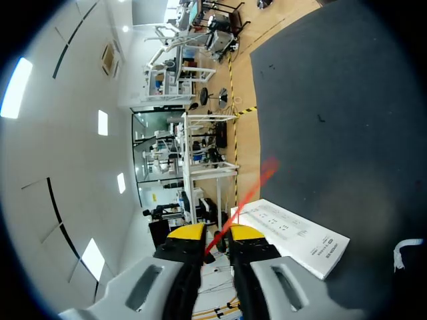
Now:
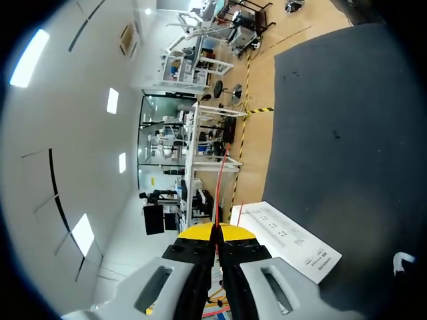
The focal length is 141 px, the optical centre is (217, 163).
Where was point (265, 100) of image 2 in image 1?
[249, 99]
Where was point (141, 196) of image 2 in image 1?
[144, 213]
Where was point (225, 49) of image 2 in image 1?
[206, 55]
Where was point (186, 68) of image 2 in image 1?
[170, 80]
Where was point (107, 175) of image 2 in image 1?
[108, 197]
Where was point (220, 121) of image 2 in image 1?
[211, 127]
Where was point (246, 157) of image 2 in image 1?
[241, 159]
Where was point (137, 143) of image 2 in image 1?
[133, 161]
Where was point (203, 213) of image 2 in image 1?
[208, 221]
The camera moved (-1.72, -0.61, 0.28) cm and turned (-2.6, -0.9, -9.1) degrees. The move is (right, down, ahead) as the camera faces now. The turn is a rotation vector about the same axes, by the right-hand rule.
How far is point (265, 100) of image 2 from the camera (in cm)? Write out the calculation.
Same point in image 1: (249, 99)
Lens distortion: too large to triangulate
Depth by eye ≈ 151.1 cm
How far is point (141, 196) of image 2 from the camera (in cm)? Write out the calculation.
Same point in image 1: (144, 213)
Lens distortion: too large to triangulate
Depth by eye ≈ 304.9 cm
